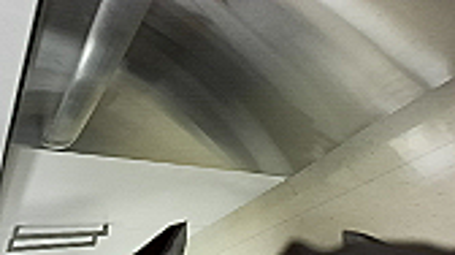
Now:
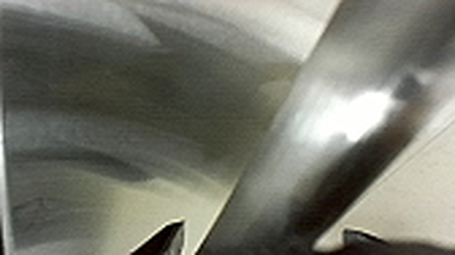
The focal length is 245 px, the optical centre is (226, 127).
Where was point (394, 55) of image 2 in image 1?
out of view
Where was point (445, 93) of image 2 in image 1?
out of view
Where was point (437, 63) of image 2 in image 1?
out of view
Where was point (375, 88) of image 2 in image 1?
out of view
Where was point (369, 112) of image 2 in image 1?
out of view
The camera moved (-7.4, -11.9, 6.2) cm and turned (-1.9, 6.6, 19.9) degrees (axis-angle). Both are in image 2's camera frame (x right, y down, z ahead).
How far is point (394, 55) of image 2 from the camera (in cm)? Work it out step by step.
Same point in image 1: out of view, so can't triangulate
Estimated depth ≈ 7.8 cm
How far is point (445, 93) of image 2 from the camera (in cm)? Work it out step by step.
Same point in image 1: out of view, so can't triangulate
Estimated depth ≈ 7.8 cm
